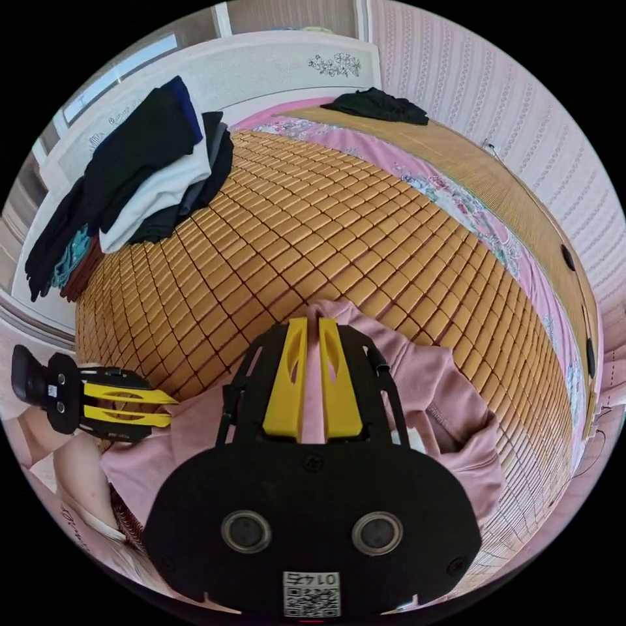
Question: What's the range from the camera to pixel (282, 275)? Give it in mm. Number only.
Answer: 298

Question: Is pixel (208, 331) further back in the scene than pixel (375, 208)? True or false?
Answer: false

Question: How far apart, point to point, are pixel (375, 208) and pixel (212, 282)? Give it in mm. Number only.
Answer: 375

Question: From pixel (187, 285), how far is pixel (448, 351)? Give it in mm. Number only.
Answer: 459

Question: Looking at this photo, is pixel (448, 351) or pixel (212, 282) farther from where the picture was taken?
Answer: pixel (212, 282)

